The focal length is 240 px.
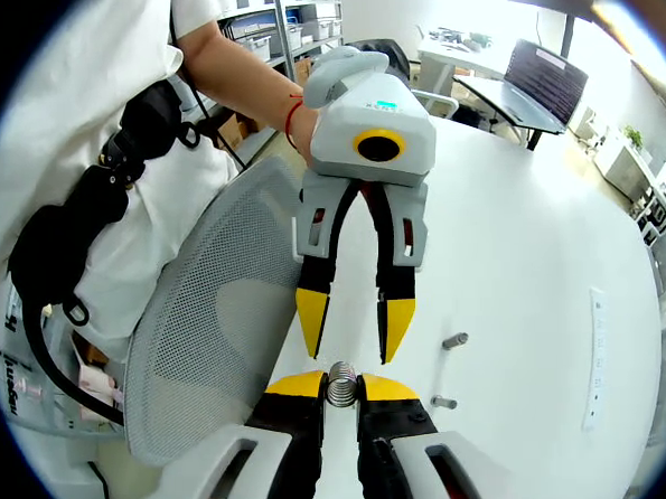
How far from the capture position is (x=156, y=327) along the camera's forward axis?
0.652 feet

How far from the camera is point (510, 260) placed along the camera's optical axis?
33.0 centimetres

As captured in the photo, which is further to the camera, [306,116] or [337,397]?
[306,116]

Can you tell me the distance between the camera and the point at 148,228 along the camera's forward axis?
6.27 inches

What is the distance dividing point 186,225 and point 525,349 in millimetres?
487

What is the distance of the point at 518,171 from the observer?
444mm

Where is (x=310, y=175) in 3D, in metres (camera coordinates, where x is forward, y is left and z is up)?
(0.160, 0.016, 0.052)

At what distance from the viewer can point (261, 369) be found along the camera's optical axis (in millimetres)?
305

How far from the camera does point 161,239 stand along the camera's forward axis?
178 mm

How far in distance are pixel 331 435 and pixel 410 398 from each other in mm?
237

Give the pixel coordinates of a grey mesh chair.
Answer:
(214,322)

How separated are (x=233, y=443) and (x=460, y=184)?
1.689 feet

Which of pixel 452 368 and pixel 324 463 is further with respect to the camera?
pixel 452 368

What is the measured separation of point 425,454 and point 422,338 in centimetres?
27.1

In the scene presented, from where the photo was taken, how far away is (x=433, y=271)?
33.6 cm

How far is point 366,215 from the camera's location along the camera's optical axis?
40.0cm

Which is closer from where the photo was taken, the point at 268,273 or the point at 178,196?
the point at 178,196

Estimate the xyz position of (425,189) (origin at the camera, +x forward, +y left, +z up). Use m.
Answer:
(0.162, -0.068, 0.045)
